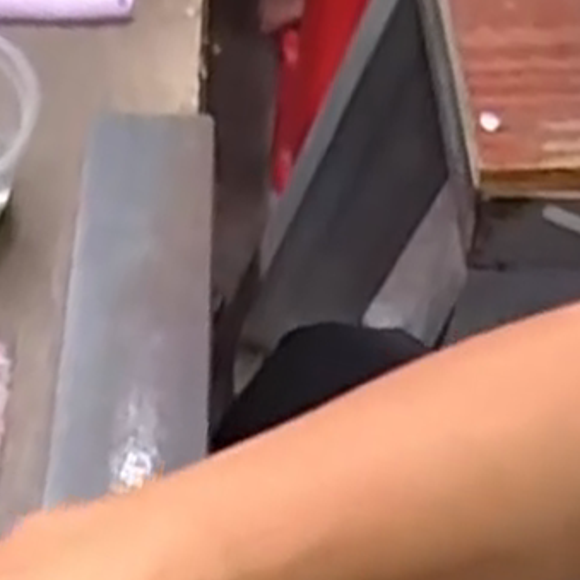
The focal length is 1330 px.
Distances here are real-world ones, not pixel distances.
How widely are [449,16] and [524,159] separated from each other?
0.10m

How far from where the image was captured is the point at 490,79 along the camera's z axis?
60.2cm

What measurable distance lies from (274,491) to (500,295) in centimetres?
32.4

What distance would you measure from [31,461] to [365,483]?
132mm

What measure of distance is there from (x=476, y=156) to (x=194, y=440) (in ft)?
0.70

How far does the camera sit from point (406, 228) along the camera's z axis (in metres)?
1.02

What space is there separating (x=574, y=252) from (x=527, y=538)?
27.6 cm

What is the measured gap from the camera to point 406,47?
0.85 m

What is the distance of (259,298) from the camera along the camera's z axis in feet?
3.51

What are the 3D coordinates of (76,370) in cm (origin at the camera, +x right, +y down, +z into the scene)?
(-7.0, 2.6, 43.9)

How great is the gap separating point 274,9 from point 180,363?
3.577ft

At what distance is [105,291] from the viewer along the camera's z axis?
46.3 cm

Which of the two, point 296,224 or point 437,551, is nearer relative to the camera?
point 437,551

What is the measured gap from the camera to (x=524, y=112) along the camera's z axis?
23.30 inches

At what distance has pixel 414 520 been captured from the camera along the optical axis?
1.101 ft

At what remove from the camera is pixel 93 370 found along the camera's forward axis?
439 millimetres

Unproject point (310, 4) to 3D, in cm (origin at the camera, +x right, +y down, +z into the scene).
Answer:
(2.3, -31.5, 144.6)

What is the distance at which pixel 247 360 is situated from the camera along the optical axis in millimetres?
1118

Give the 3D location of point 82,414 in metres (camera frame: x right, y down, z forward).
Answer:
(-0.066, 0.039, 0.428)
